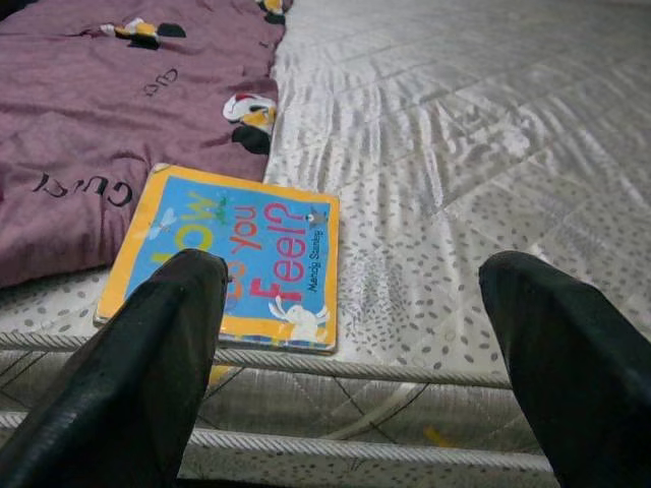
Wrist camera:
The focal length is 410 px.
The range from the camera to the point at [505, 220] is 467 millimetres.
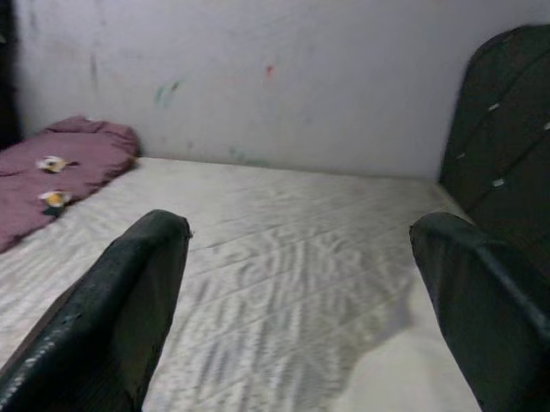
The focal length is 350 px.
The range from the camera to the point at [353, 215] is 1075 millimetres.
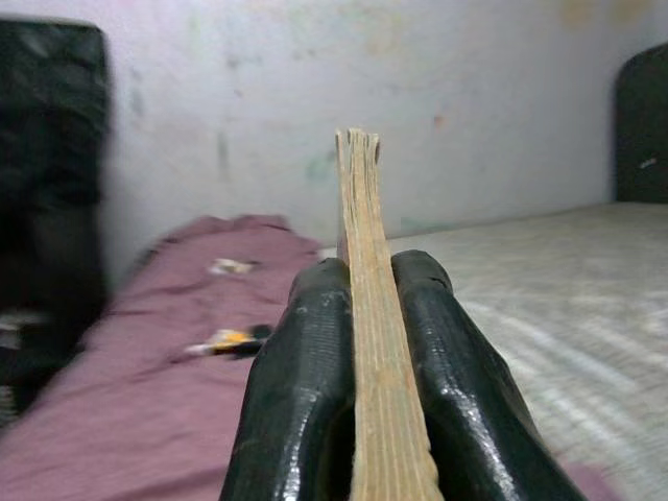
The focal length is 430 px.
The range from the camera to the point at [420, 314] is 68 millimetres.
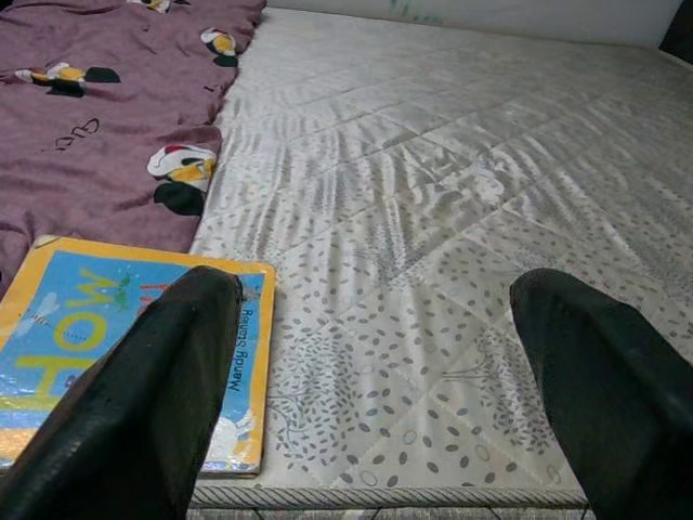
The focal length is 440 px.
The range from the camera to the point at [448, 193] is 552 millimetres.
